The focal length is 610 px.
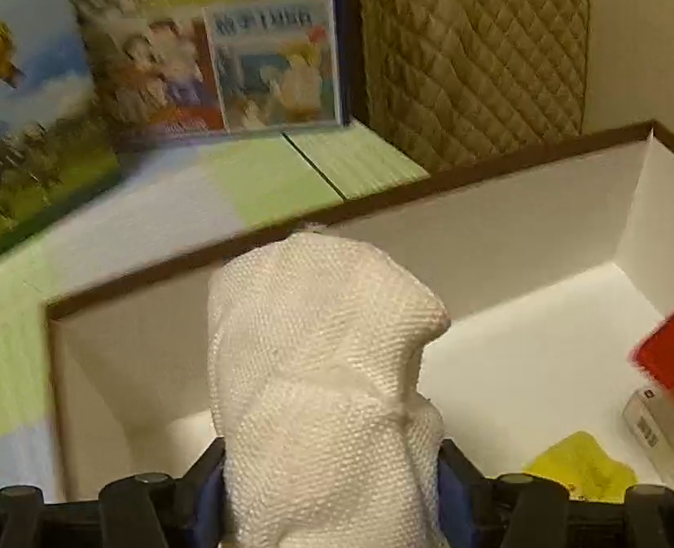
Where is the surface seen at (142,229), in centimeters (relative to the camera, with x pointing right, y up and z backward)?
(-15.1, 3.6, -45.5)

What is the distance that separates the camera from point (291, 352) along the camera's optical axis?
5.11 inches

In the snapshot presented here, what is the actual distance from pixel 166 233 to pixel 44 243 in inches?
4.22

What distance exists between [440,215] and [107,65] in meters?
0.331

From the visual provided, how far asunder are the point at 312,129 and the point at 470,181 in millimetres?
261

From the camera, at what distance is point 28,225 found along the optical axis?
446 millimetres

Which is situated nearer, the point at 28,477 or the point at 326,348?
the point at 326,348

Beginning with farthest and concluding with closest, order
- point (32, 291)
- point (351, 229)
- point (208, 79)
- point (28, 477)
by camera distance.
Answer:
point (208, 79), point (32, 291), point (28, 477), point (351, 229)

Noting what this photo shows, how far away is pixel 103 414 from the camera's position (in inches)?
11.20

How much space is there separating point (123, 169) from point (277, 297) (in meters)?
0.424

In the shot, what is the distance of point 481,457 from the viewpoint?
1.017 feet

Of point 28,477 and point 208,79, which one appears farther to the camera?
point 208,79

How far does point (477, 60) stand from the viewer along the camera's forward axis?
2.292 feet

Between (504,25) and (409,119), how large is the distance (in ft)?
0.615

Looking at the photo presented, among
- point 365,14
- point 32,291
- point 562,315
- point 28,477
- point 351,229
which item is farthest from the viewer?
point 365,14

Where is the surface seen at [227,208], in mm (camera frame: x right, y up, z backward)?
(-85, 52, -466)

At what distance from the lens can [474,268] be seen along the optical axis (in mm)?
341

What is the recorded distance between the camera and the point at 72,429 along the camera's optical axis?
0.222 meters

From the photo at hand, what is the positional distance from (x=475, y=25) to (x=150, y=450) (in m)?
0.592

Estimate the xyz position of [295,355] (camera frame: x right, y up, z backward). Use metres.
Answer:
(-0.009, -0.017, -0.129)

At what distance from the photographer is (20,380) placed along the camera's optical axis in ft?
1.179

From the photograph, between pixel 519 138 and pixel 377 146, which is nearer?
pixel 377 146

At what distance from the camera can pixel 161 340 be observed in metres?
0.285
